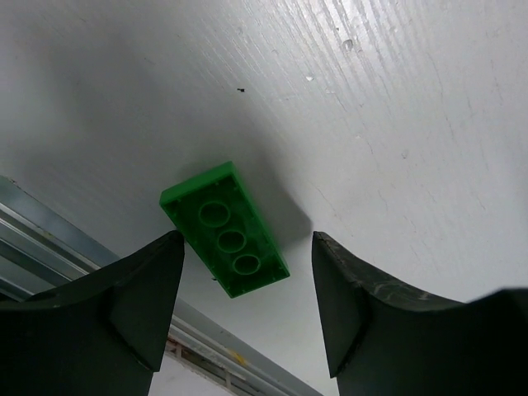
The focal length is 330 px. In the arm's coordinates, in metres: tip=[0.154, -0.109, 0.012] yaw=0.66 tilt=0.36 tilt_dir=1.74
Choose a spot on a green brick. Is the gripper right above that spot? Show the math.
Green brick: at (211, 208)
Spot straight below the gripper: (246, 237)
Offset right in the picture: about -0.014 m
Offset up in the picture: about 0.021 m
Picture right, in the arm's axes = (cos(yaw), sin(yaw)) = (cos(0.66), sin(0.66)) = (0.790, 0.613)
Picture up, in the arm's axes = (-sin(yaw), cos(yaw)) = (-0.613, 0.790)
Move = offset right * picture right + offset up * picture up = -0.014 * (0.790, 0.613) + 0.021 * (-0.613, 0.790) = (-0.024, 0.008) m
New position = tip + move = (0.154, -0.109) + (-0.024, 0.008) = (0.130, -0.101) m
Length of the move = sqrt((-0.024)^2 + 0.008^2) = 0.025 m
Lined up (within 0.02 m)? 0.025 >= 0.02, so no
